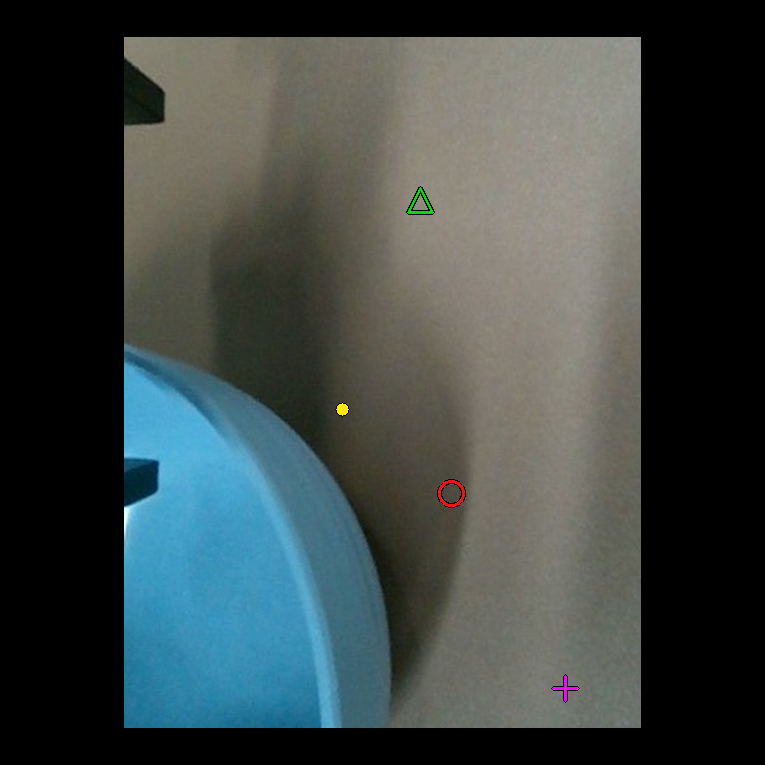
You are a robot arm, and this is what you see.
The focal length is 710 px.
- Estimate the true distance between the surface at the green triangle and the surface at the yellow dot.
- 55 millimetres
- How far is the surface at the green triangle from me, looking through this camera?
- 167 millimetres
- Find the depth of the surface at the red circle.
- 164 millimetres
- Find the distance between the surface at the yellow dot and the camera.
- 178 millimetres
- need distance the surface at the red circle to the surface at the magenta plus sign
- 46 millimetres
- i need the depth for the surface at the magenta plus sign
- 151 millimetres
